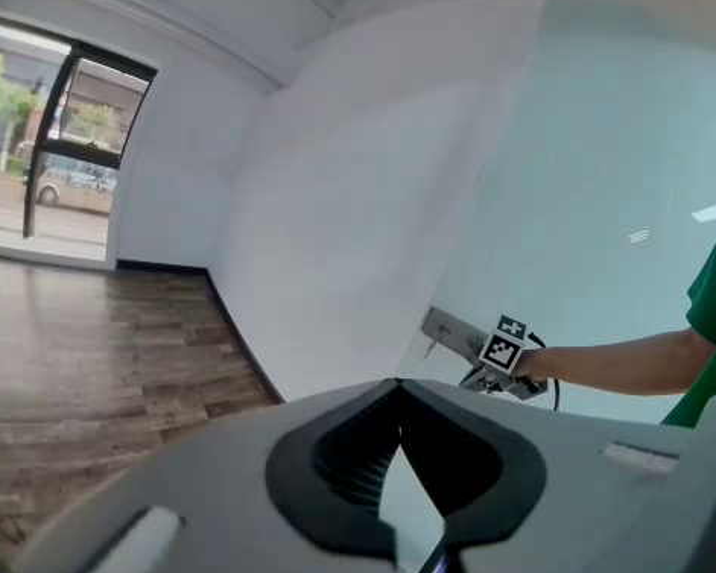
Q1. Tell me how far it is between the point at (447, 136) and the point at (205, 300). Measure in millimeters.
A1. 2275 millimeters

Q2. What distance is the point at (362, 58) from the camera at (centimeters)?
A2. 101.5 centimeters

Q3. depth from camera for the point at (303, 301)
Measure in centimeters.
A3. 115.8 centimeters

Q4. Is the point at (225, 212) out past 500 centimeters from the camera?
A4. no

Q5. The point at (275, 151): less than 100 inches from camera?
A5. yes

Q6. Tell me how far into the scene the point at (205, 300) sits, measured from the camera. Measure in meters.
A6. 2.004 meters

